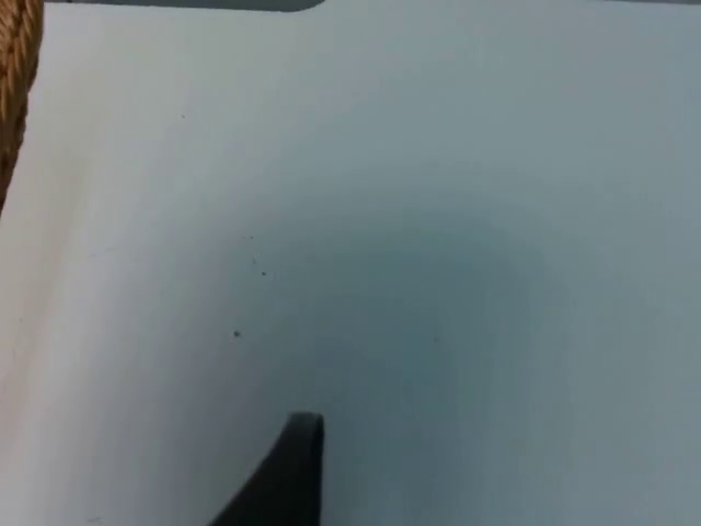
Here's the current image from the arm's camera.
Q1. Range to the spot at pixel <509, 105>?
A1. 52.7 cm

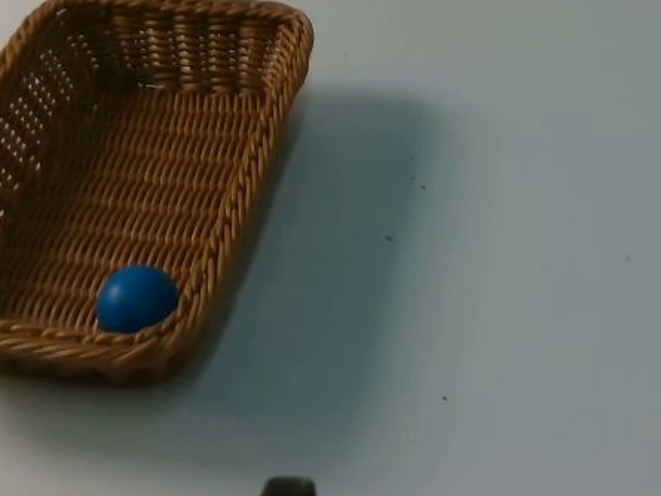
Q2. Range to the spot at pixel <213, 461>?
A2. 43.9 cm

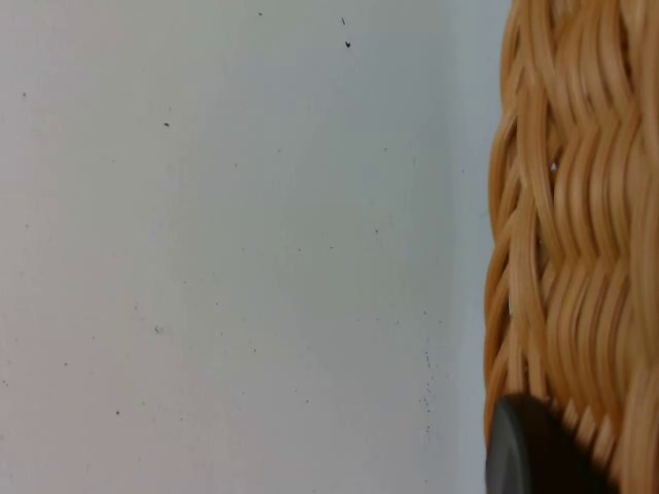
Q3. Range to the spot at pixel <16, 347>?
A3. 23.2 cm

